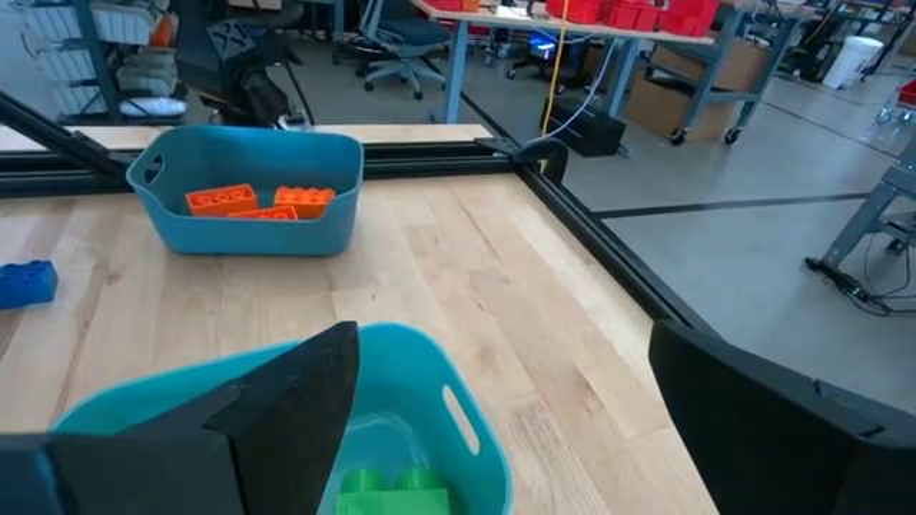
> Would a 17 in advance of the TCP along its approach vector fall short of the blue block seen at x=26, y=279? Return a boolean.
false
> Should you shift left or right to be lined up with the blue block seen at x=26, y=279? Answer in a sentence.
In the photo, the blue block seen at x=26, y=279 is found to the left of the gripper.
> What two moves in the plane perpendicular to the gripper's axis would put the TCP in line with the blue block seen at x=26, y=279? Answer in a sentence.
To center the blue block seen at x=26, y=279 on the tool axis, the gripper moves 13.9 in to the left and 3.4 in down.
